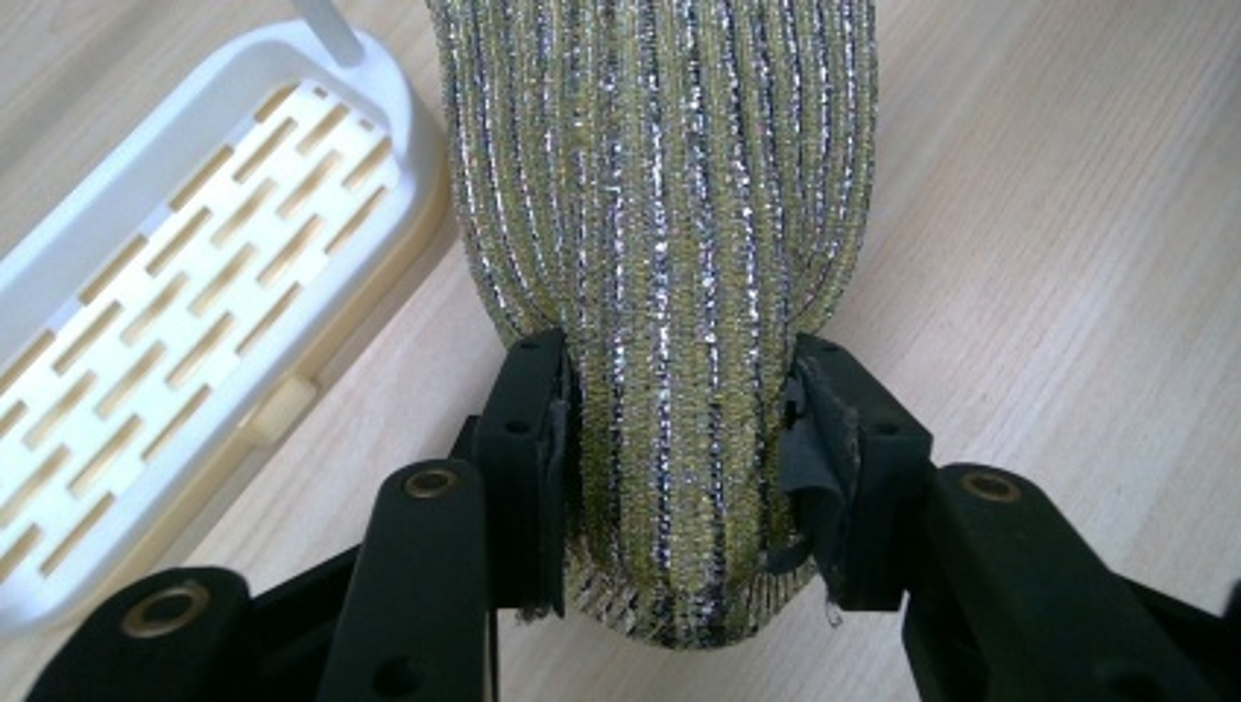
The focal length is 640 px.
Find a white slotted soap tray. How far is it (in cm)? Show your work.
Position in the image: (209, 264)
Endpoints: (58, 207), (282, 431)
Size in pixels = √((282 - 58)² + (431 - 207)²) = 317 px
Actual size ≈ 7.6 cm
Depth = focal length × actual size / size in pixels = 640 × 7.6 / 317 = 15.3 cm
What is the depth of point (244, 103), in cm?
16.4
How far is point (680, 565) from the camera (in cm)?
8.4
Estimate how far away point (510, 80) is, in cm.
9.4
